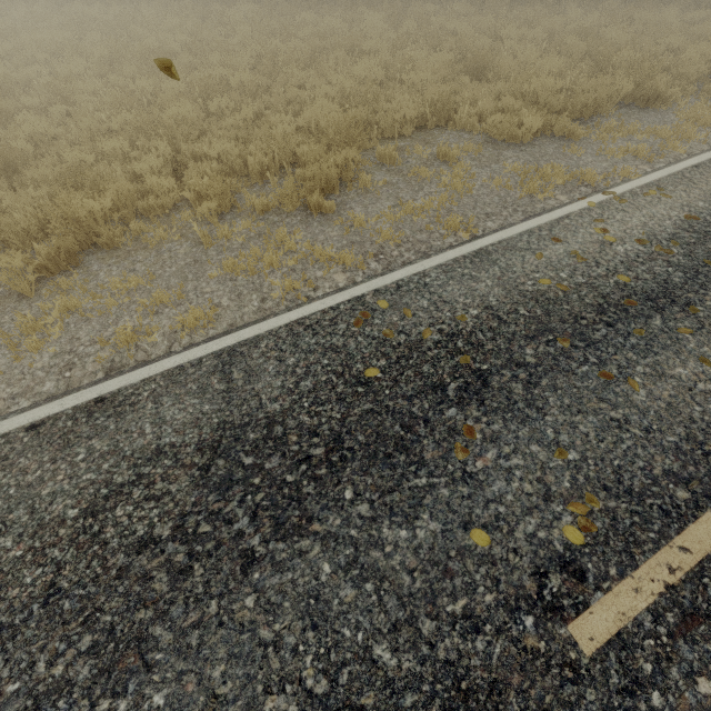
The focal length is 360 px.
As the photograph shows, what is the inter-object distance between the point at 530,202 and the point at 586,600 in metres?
5.44

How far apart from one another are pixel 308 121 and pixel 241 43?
4.99 meters

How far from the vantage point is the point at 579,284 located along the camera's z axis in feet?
14.0

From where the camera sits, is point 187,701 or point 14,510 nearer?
point 187,701

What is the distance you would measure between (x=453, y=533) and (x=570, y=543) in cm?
84

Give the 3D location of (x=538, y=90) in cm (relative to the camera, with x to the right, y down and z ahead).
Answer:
(379, -549, 737)

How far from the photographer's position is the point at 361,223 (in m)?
5.40

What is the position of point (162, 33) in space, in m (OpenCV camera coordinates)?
(-5.95, -9.92, 10.97)

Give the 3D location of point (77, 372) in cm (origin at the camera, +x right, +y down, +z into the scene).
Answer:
(-305, 19, 389)

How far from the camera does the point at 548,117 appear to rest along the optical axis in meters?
6.82

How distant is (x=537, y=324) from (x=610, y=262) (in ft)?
5.31

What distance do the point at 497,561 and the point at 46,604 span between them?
3172 millimetres

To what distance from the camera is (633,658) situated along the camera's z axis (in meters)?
2.22

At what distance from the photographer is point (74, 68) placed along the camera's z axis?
8930 mm

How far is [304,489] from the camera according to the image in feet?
9.48

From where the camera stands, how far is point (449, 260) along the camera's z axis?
4.68 metres

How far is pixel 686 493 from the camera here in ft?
9.18

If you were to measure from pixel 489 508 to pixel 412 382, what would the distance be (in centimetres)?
127

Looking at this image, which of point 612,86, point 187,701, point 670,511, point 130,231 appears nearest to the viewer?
point 187,701

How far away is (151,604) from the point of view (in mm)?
2443

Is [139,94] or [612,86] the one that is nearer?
[612,86]

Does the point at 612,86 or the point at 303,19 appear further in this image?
the point at 303,19

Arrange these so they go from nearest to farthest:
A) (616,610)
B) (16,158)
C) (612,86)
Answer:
(616,610) → (16,158) → (612,86)
